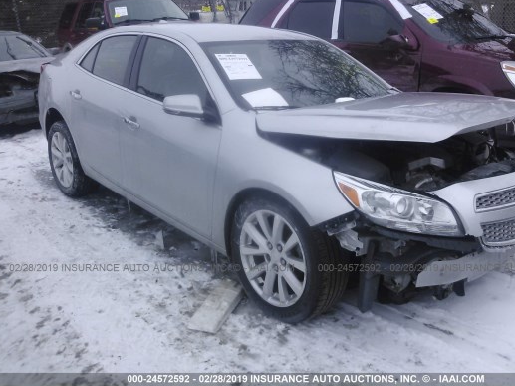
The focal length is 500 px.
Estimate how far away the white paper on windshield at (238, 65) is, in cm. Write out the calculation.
Opposite edges: (215, 54), (262, 78)
Physical size: about 35.5 cm
Size in the image = sqrt((262 - 215)^2 + (78 - 54)^2) = 53 px
Distance = focal length * physical size / size in the image = 500 * 35.5 / 53 = 334.9 cm
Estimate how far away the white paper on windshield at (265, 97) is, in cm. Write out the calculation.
Opposite edges: (242, 95), (288, 104)
Physical size: about 30.7 cm
Size in the image = sqrt((288 - 242)^2 + (104 - 95)^2) = 47 px
Distance = focal length * physical size / size in the image = 500 * 30.7 / 47 = 326.6 cm
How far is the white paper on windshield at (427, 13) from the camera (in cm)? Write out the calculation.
Opposite edges: (418, 4), (438, 21)
Physical size: about 30.9 cm
Size in the image = sqrt((438 - 418)^2 + (21 - 4)^2) = 26 px
Distance = focal length * physical size / size in the image = 500 * 30.9 / 26 = 594.2 cm
